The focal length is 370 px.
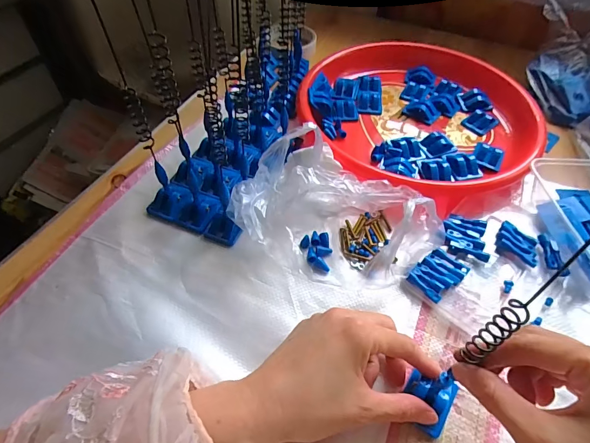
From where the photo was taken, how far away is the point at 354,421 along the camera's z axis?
0.779 feet

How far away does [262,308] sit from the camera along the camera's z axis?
1.066 feet

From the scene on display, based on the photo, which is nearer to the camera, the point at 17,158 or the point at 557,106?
the point at 557,106

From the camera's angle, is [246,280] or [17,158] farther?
[17,158]

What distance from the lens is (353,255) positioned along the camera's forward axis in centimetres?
35.7

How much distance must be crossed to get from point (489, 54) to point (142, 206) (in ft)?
2.04

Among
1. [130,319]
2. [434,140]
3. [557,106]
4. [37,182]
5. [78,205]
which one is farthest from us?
[37,182]

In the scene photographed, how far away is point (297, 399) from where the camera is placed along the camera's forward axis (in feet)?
0.75

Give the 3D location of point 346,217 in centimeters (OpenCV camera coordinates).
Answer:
(5.5, -0.4, 39.0)

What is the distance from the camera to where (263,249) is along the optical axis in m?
0.35

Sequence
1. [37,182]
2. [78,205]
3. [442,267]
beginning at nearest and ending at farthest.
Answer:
[442,267], [78,205], [37,182]

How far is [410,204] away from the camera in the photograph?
1.034 feet

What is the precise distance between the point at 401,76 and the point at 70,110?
0.97 metres

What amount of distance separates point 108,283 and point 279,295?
0.15 m

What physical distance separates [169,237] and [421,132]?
34.1 cm

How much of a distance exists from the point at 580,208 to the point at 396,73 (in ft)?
1.02

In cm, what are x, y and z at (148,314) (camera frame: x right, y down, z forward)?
(-12.6, 8.0, 31.3)

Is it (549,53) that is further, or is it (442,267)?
(549,53)

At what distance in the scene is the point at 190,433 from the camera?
0.20m

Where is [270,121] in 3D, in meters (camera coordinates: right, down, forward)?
(-0.032, -0.131, 0.480)

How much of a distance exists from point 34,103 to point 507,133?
118.4 centimetres

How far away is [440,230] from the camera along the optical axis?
1.160 ft

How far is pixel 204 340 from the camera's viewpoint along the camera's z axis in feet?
0.99
